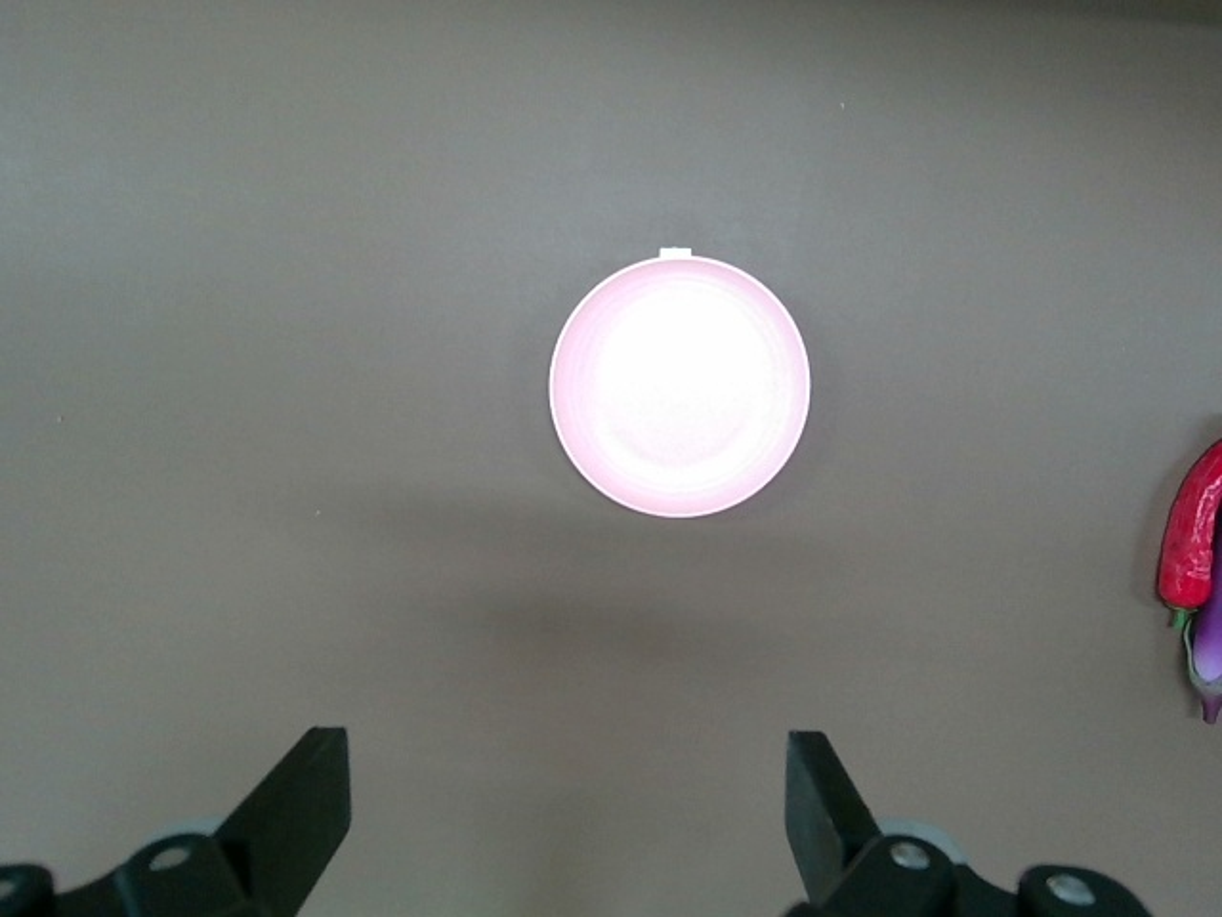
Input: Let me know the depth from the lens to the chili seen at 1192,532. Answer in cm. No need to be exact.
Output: Roughly 57 centimetres.
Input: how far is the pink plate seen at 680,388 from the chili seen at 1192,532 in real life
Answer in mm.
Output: They're about 415 millimetres apart.
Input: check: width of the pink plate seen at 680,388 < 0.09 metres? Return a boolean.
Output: false
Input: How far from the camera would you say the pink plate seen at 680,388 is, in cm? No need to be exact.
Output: It's 58 centimetres away.
